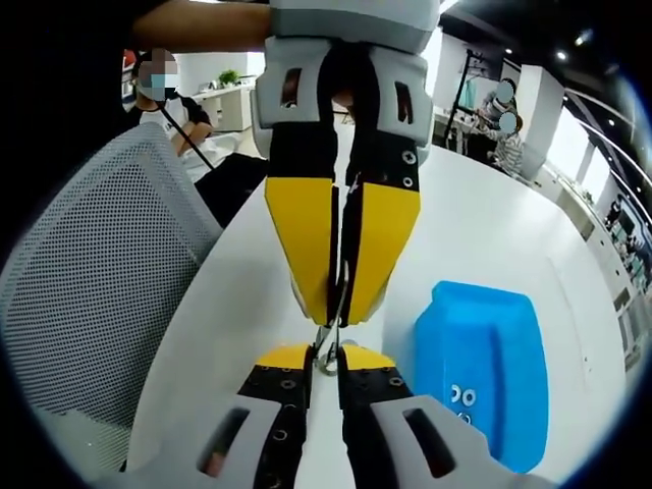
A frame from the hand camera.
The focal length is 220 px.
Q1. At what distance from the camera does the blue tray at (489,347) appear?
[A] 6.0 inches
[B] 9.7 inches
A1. [A] 6.0 inches

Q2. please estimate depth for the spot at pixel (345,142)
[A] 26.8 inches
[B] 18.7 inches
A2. [B] 18.7 inches

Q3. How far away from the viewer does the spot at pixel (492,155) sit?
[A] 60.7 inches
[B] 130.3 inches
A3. [A] 60.7 inches

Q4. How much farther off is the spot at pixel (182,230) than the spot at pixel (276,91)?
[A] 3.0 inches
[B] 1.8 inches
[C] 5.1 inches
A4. [C] 5.1 inches

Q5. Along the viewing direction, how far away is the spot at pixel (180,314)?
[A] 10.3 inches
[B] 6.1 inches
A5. [B] 6.1 inches

